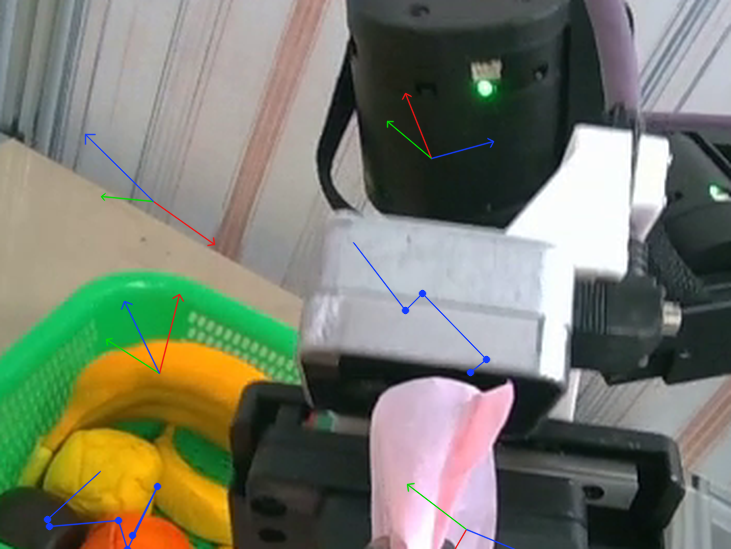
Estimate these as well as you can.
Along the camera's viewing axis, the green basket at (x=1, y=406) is 19 inches out.
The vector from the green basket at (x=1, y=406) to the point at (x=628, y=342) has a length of 17 inches.
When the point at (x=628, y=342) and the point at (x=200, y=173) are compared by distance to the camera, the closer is the point at (x=628, y=342).
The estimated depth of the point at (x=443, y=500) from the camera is 4 inches.
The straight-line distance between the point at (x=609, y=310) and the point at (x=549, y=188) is 1 inch.
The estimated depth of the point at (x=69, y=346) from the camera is 21 inches.
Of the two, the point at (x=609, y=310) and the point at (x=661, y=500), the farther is the point at (x=661, y=500).
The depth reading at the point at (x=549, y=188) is 5 inches.
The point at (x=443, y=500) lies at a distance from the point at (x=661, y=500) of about 4 inches.
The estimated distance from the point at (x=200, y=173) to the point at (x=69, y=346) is 14 inches.
